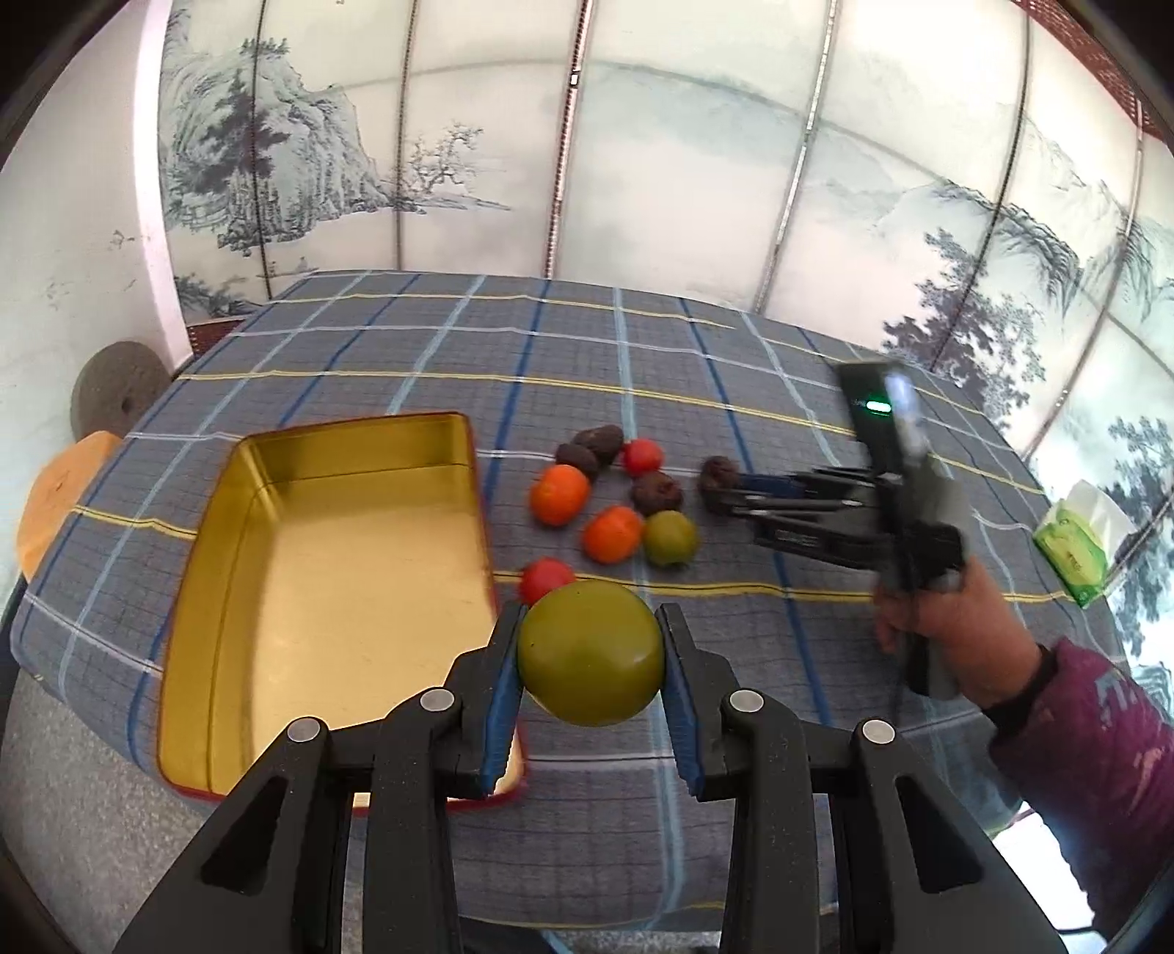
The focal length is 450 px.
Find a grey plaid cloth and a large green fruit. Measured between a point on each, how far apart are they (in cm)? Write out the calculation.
Grey plaid cloth: pixel (605, 839), depth ≈ 16.3 cm
Large green fruit: pixel (588, 641), depth ≈ 9.4 cm
Difference across the image ≈ 12.6 cm
Depth difference = 16.3 - 9.4 = 6.9 cm
Distance = √(difference across the image² + depth difference²) = √(12.6² + 6.9²) = 14.4 cm
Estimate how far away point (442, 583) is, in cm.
25.2
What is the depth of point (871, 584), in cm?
29.3
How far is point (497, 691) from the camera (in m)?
0.081
